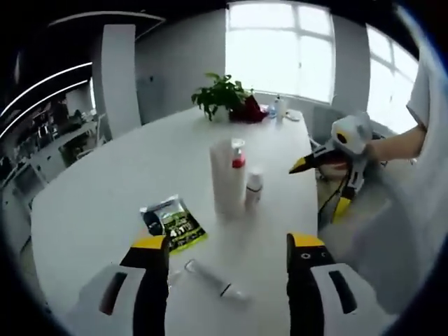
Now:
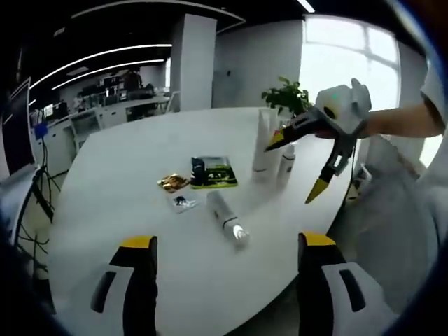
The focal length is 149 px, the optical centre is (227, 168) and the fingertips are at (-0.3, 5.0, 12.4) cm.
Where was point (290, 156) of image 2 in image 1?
[256, 187]
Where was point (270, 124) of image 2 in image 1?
[225, 158]
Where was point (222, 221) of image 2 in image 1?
[219, 293]
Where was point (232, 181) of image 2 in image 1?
[199, 233]
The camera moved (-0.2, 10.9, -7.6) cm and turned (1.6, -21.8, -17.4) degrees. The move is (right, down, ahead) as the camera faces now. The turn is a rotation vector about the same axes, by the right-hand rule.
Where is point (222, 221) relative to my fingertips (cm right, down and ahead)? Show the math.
Same point in image 1: (219, 293)
Lens distortion: too large to triangulate
Depth by eye ≈ 24.7 cm
Right of the camera ≈ -0.8 cm
Down from the camera ≈ 9.3 cm
From the fingertips = (right, down, depth) − fingertips = (-0.8, 9.3, 24.7) − (-0.3, 5.0, 12.4) = (-0.5, 4.3, 12.3) cm
Between the fingers? no
